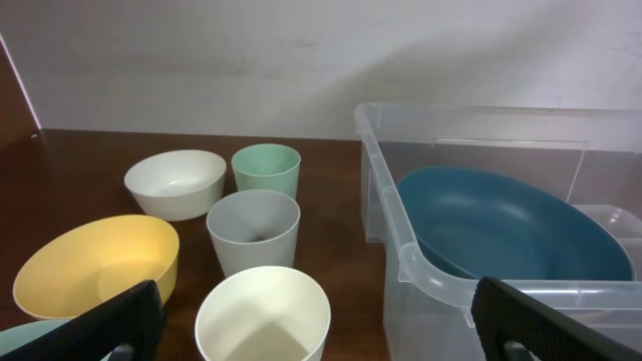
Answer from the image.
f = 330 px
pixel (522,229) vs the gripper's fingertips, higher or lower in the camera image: higher
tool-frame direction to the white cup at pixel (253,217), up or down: down
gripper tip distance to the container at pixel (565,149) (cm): 43.3
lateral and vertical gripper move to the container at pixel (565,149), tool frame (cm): right: 30.0 and down: 6.8
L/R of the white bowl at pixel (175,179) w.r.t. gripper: left
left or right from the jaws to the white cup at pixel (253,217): left
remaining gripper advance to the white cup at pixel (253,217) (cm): 19.4
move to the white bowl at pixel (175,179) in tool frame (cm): left: 20.5, down: 12.5 and forward: 33.5
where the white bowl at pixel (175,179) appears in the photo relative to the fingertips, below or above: above
